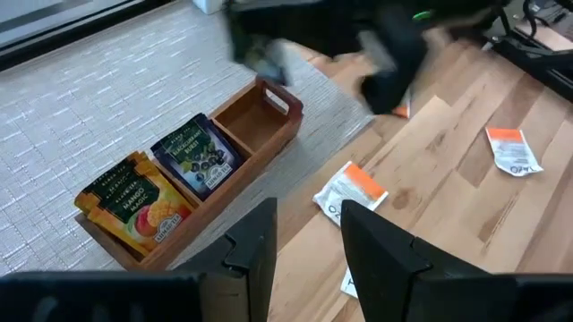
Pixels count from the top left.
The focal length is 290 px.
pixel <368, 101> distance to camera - 21.4 centimetres
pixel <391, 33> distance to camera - 16.2 centimetres
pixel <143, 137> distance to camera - 36.0 centimetres
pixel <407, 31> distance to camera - 16.3 centimetres
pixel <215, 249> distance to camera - 6.6 centimetres
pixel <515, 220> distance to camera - 39.5 centimetres
